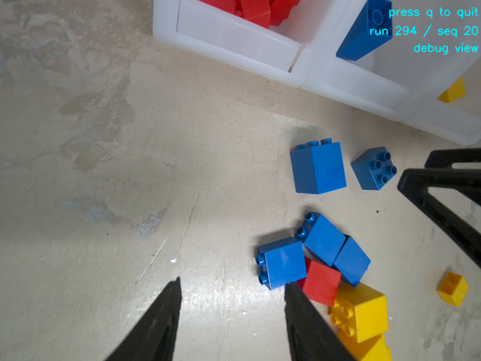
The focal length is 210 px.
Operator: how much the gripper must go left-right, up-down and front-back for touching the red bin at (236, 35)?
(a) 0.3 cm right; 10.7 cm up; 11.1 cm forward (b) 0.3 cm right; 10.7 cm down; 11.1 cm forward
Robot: a
